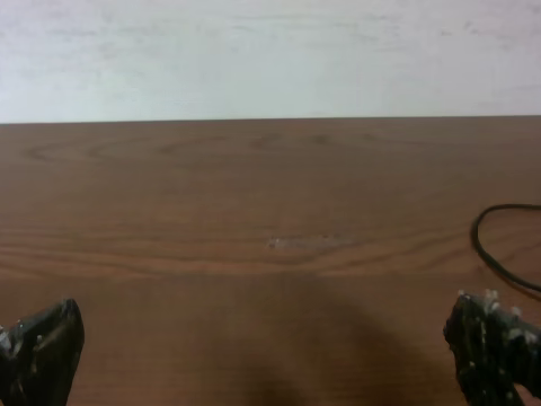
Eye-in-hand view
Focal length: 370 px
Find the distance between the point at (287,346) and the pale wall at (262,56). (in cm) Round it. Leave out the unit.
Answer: 44
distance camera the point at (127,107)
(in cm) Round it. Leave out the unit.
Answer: 60
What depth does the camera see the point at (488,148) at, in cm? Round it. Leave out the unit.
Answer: 54
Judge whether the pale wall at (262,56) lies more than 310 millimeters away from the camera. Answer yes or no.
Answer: Yes.
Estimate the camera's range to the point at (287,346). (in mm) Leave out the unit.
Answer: 273
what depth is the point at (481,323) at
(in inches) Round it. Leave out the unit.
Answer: 3
